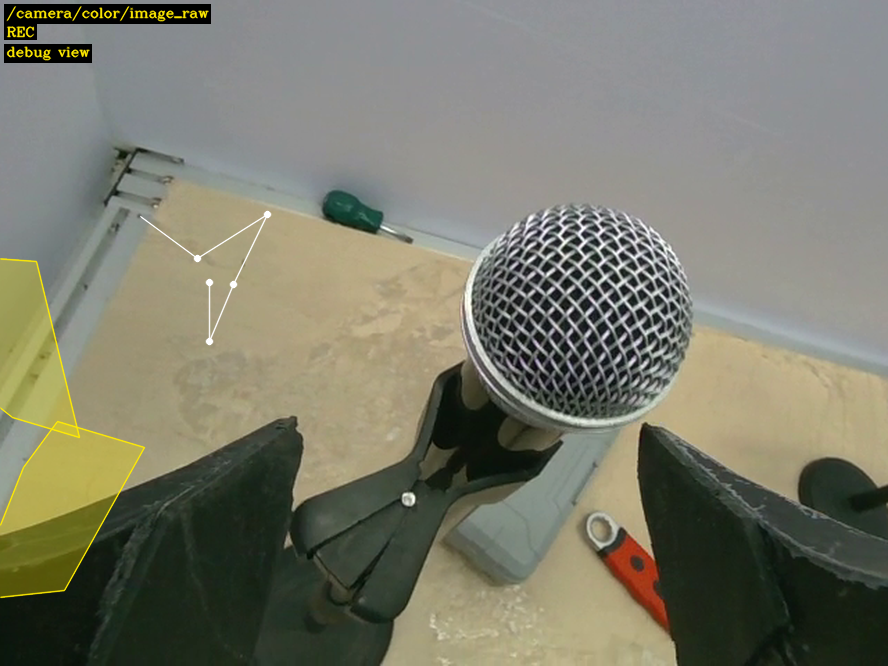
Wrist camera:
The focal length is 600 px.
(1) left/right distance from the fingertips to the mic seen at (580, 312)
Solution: 24 mm right, more or less.
